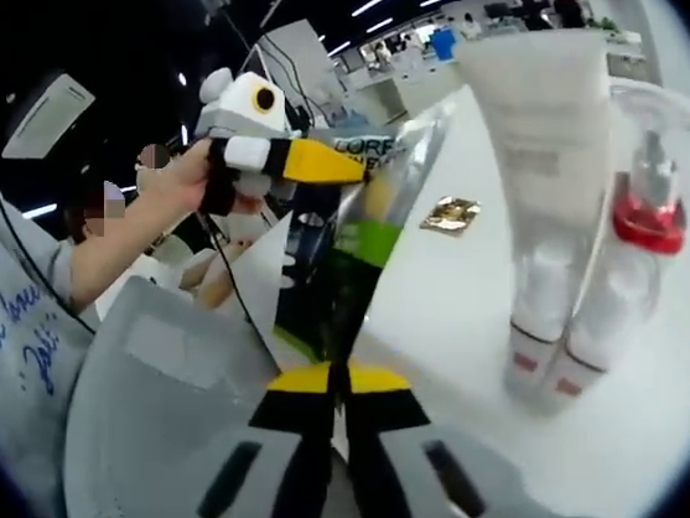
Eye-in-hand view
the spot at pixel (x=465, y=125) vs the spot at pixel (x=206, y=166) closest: the spot at pixel (x=206, y=166)
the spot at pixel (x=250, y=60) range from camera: 18 inches
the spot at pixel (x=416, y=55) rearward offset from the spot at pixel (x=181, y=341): 76 inches
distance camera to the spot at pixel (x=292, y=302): 7 inches
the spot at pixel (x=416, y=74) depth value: 85 inches
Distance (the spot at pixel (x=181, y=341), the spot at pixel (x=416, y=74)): 116 inches
